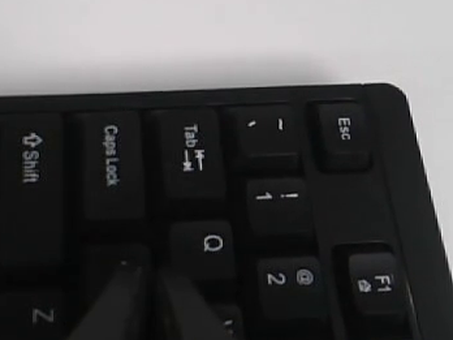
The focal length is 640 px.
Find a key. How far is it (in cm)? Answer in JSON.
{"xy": [30, 140], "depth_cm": 15.2}
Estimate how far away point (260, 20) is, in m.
0.194
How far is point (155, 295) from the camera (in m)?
0.104
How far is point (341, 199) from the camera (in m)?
0.152
